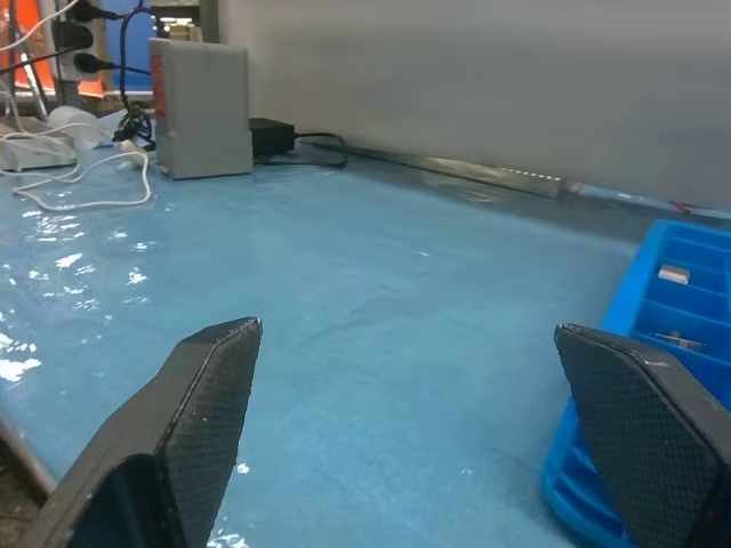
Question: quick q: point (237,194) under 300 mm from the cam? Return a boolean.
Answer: false

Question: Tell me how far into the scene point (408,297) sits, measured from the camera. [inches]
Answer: 14.4

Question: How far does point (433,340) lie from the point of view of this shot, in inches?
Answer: 12.2

